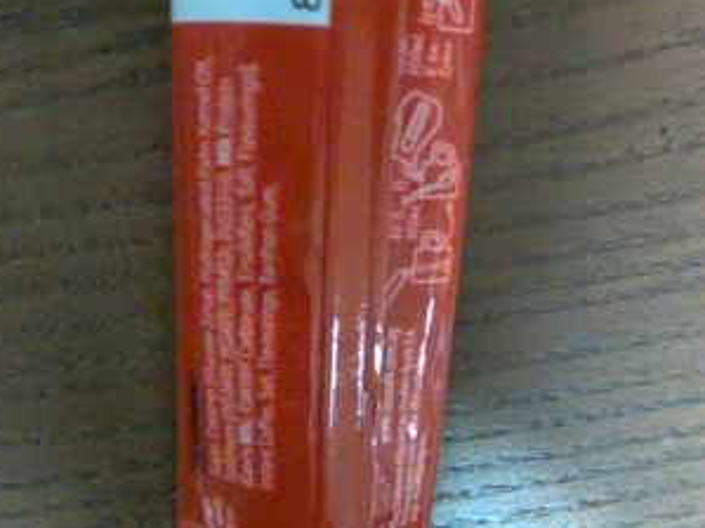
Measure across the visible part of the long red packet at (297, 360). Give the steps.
Actual size: about 2.7 cm
Edges: (180, 360), (446, 360)
Apparent size = 446 - 180 = 266 px
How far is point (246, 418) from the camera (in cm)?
7.3
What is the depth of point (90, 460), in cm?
8.7
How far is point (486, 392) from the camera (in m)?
0.09
